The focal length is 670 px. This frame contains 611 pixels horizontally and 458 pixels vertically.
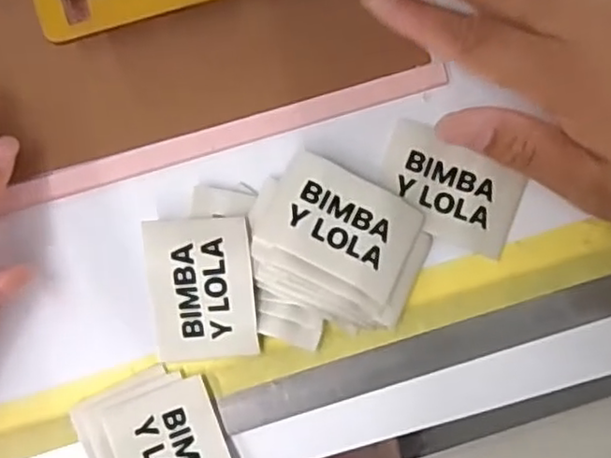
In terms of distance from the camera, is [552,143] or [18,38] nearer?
[552,143]

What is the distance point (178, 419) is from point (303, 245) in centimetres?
8.3

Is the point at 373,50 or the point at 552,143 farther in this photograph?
the point at 373,50

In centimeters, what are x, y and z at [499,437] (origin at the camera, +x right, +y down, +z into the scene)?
(8.2, 8.8, 28.6)

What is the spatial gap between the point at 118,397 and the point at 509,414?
161mm

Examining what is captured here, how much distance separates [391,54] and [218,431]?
16.8cm

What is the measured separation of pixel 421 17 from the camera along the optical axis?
0.836ft

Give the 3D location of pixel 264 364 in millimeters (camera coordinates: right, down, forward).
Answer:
(-16, 54, 263)

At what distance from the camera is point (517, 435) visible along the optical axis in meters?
0.29

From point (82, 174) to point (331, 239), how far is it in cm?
10.5

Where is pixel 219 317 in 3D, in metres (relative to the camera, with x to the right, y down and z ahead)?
(-0.034, 0.034, 0.258)

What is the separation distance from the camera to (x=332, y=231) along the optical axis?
10.11 inches

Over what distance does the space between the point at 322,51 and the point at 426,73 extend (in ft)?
0.14

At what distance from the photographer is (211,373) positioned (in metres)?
0.26

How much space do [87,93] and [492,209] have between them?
0.568ft

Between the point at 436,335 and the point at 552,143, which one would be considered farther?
the point at 436,335

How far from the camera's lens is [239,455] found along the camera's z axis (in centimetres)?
26.1

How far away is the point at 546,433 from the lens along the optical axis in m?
0.29

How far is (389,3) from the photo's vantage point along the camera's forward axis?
0.26m

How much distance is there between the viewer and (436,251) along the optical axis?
0.27m

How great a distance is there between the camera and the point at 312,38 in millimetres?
280
